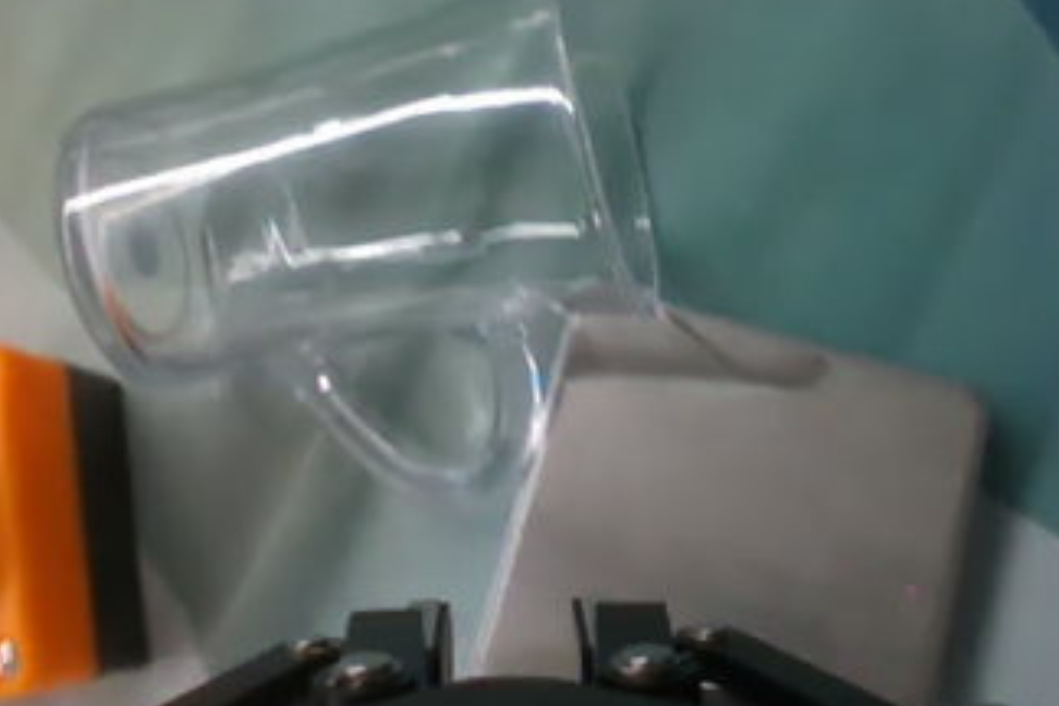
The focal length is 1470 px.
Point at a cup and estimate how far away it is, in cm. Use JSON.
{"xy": [380, 194], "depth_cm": 36.4}
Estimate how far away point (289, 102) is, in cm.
34.7
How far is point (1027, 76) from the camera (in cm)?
38.3
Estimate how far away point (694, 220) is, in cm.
38.8
